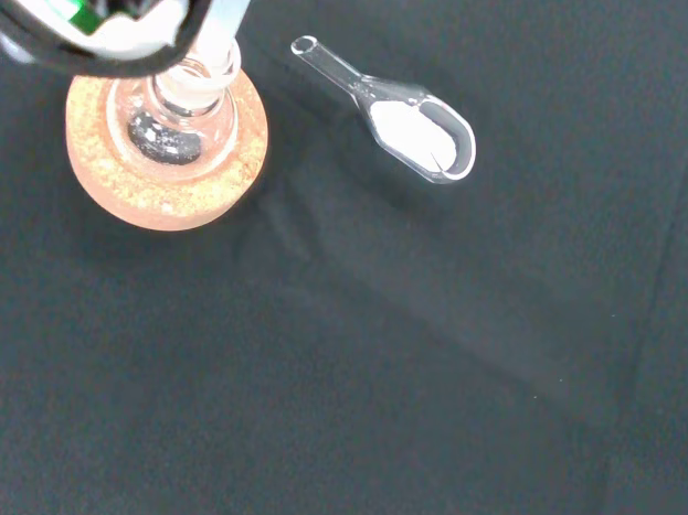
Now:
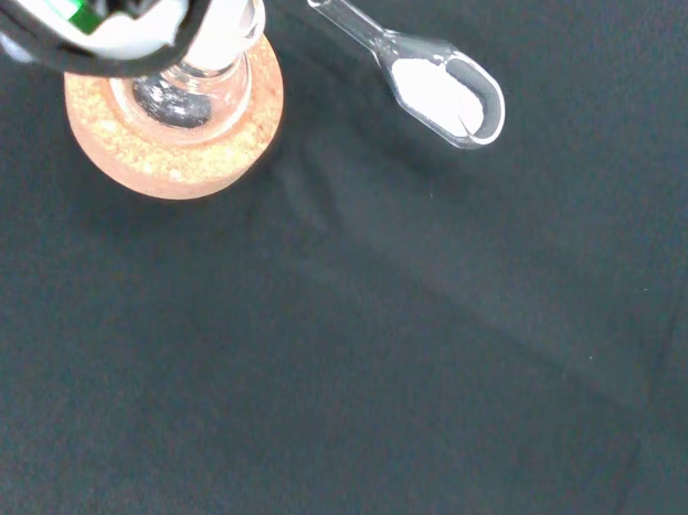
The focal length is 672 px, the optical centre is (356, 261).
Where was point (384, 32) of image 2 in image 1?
[363, 77]
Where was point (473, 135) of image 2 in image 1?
[445, 170]
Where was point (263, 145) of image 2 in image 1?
[248, 181]
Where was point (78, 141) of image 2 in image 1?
[78, 179]
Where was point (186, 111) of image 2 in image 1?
[177, 150]
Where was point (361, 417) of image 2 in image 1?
[341, 436]
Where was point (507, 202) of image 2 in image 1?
[480, 233]
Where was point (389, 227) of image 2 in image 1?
[368, 256]
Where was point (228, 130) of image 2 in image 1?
[216, 168]
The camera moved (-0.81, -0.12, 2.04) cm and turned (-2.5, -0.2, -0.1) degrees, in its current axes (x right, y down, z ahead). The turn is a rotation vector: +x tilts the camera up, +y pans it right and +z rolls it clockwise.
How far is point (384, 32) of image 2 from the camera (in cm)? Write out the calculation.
In image 1: (363, 77)
Lens distortion: small
With the camera's turn undone = (363, 77) rotated by (2.5, 0.2, 0.1) degrees = (366, 45)
Parallax in x = 366 - 384 = -18 px
Pixels from centre = 366 - 356 = 10 px
Depth = (focal length * move right - pixels from centre * move ahead) / parallax = (672 * (-0.81) - 10 * 2.04) / (-18) = (-544.32 - 20.4) / (-18) = -564.72 / (-18) = 31.4 cm
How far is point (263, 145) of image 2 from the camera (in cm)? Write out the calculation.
In image 1: (248, 181)
Lens distortion: small
With the camera's turn undone = (248, 181) rotated by (2.5, 0.2, 0.1) degrees = (250, 151)
Parallax in x = 250 - 263 = -13 px
Pixels from centre = 250 - 356 = -106 px
Depth = (focal length * move right - pixels from centre * move ahead) / parallax = (672 * (-0.81) - (-106) * 2.04) / (-13) = (-544.32 - (-216.24)) / (-13) = -328.08 / (-13) = 25.2 cm
